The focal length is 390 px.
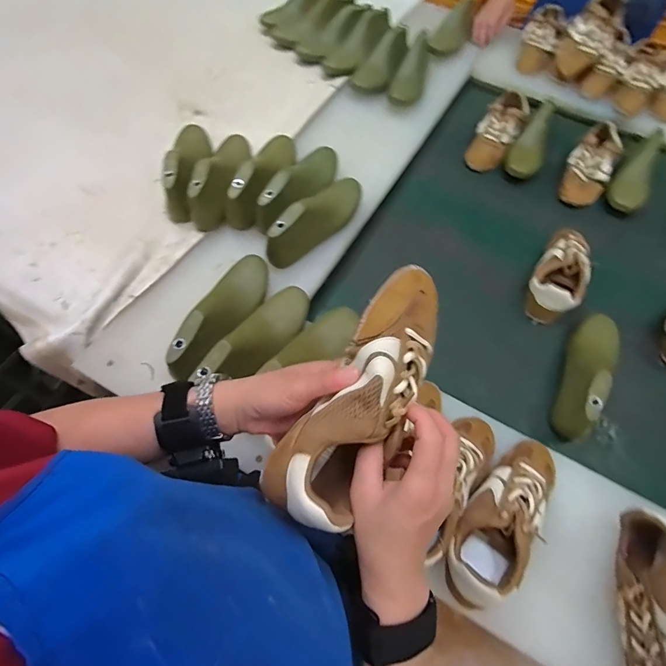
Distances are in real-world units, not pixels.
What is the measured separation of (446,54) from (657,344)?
842 millimetres

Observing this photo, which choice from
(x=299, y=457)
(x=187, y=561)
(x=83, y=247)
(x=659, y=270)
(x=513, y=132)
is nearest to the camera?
(x=187, y=561)

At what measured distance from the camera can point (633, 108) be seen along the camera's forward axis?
0.94 m

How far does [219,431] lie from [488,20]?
49.16 inches

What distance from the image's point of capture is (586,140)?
2.851 ft

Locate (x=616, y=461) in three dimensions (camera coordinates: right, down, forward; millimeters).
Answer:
(428, 195, 592)

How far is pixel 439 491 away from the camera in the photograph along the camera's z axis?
0.27 m

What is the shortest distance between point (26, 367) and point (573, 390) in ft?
3.47

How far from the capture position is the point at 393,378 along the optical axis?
0.963 feet

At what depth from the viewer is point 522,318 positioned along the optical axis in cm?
69.4

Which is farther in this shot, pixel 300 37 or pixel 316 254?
pixel 300 37

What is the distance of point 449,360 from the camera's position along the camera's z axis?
0.68 meters

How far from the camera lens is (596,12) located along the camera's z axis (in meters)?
0.92

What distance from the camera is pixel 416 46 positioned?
2.923 ft

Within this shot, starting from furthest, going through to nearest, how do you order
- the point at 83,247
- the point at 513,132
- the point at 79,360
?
the point at 513,132 > the point at 83,247 > the point at 79,360

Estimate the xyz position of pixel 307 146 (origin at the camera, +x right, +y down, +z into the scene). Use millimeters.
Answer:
(-54, -390, 816)

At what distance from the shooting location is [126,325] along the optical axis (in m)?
0.62

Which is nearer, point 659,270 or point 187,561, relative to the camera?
point 187,561

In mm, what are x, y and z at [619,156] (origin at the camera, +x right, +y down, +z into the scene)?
(613, -377, 836)

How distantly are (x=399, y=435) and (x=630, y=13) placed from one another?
138.3cm

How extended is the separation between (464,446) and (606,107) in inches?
36.07

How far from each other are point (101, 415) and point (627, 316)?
0.85 meters
